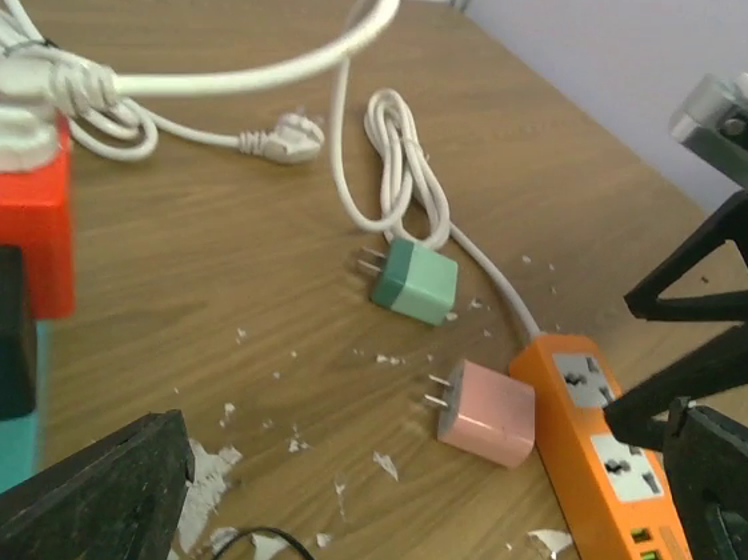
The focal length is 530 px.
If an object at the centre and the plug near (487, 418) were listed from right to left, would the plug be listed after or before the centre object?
Before.

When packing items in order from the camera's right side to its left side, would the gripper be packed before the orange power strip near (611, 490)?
No.

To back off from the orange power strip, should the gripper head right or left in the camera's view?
Left.

